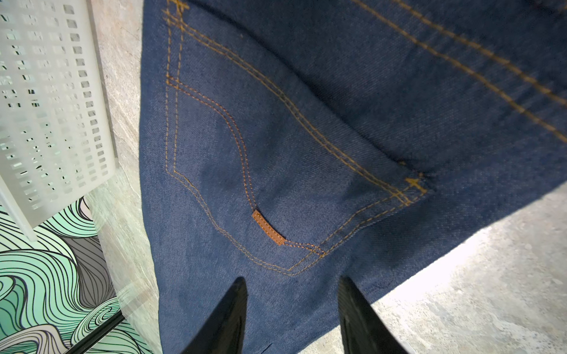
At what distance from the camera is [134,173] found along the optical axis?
27.3 cm

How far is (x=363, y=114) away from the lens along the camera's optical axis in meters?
0.097

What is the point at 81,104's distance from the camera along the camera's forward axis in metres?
0.219

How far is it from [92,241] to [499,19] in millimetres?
843

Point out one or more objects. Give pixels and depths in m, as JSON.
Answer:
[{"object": "back pocket", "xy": [245, 168], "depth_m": 0.139}]

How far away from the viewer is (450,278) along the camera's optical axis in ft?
0.377

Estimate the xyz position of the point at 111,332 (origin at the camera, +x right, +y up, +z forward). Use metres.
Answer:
(-0.650, -0.541, 0.733)

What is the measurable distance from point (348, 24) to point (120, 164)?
13.28 inches

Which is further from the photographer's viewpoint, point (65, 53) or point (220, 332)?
point (65, 53)

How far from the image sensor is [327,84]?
100 millimetres

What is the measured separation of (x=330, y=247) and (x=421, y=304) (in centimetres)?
6.6

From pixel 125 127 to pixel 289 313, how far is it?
27.2cm

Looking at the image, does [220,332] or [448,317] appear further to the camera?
[448,317]

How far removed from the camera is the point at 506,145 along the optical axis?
0.076 m

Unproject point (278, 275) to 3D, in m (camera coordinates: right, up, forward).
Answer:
(-0.007, -0.077, 0.162)

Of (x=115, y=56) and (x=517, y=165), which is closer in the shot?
(x=517, y=165)

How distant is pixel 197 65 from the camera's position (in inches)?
5.10

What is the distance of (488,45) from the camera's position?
0.071 m
